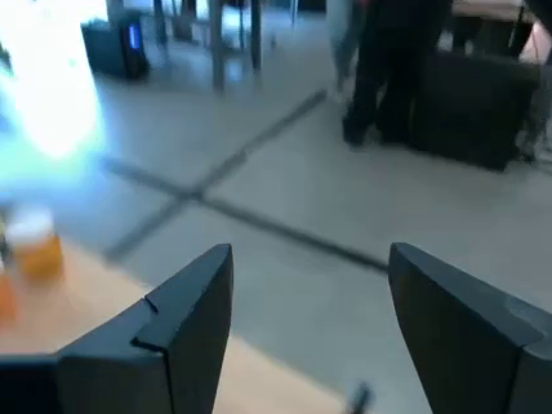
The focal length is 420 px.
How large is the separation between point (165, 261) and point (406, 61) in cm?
171.5

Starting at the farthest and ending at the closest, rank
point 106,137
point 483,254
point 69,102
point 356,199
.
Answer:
point 69,102
point 106,137
point 356,199
point 483,254

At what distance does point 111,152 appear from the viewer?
8.498 feet

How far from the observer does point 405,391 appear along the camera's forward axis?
53.97 inches

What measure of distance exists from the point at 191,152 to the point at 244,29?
1.753 m

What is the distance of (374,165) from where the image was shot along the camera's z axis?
2472 millimetres

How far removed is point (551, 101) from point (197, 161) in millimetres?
2066

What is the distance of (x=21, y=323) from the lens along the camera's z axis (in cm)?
40.0

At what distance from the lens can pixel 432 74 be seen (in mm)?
2289

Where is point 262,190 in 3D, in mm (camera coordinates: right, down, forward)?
(-72, -92, 2277)

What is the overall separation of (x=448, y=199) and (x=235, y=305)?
1281mm

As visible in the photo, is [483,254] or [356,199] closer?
[483,254]

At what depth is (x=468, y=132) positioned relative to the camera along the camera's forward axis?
2.357 metres

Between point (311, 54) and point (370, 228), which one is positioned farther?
point (311, 54)

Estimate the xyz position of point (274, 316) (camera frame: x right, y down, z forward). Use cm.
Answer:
(-0.6, 41.5, 161.1)

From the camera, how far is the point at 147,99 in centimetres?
322.1

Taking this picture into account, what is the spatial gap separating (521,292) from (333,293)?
77.3 cm

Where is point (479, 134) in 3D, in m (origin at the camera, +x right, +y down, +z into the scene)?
(1.150, -0.409, 2.337)

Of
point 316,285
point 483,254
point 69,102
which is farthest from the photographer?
point 69,102

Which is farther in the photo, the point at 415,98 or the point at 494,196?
the point at 415,98

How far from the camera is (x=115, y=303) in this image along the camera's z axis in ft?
1.380

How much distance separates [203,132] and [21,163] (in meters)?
1.101

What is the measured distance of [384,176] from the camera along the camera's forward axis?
2383 millimetres
